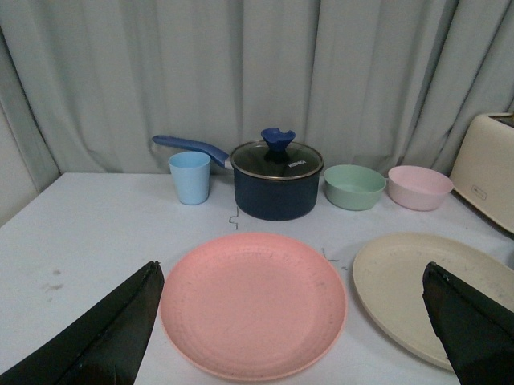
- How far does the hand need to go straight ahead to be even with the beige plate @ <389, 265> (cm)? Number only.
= 27.6
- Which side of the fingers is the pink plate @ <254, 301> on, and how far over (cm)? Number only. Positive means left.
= 1.2
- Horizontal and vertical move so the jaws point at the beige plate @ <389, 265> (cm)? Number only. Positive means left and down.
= -18.6, 24.9
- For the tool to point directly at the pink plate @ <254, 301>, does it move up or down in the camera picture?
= down
